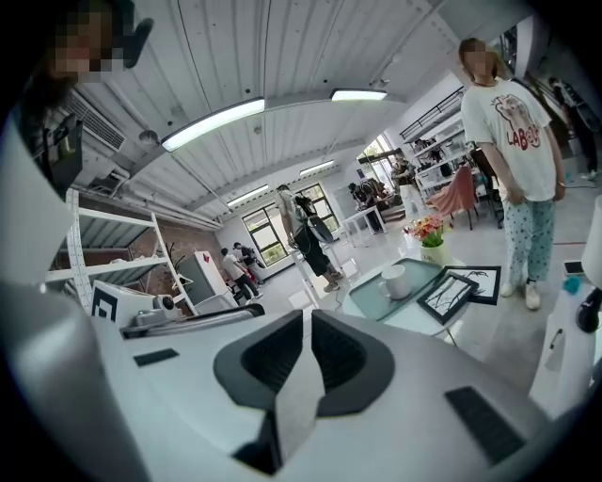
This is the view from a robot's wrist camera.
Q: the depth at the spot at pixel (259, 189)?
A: 3.47 meters.
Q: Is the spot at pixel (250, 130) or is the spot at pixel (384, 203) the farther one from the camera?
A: I think the spot at pixel (384, 203).
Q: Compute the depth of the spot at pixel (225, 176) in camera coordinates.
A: Around 2.78 meters.
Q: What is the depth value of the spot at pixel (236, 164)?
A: 2.58 meters from the camera.
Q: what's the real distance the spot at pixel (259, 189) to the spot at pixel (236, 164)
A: Around 0.96 meters, point to point.
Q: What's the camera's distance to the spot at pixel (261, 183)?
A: Its depth is about 3.67 meters.
